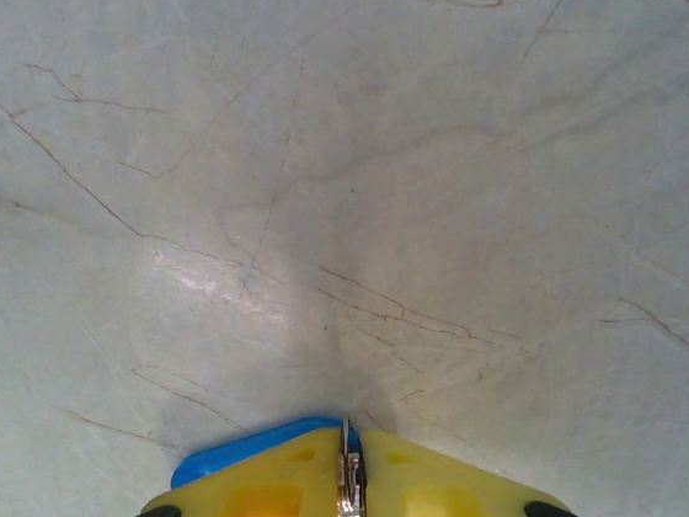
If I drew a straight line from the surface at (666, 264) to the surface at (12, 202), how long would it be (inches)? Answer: ~4.8 in
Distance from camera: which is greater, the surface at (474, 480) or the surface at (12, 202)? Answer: the surface at (12, 202)
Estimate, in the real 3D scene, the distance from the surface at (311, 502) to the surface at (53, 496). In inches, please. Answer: ~3.6 in
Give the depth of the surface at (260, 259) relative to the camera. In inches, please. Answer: ~3.6 in
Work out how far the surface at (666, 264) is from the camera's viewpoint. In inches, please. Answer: ~3.2 in
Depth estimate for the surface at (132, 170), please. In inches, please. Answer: ~3.5 in
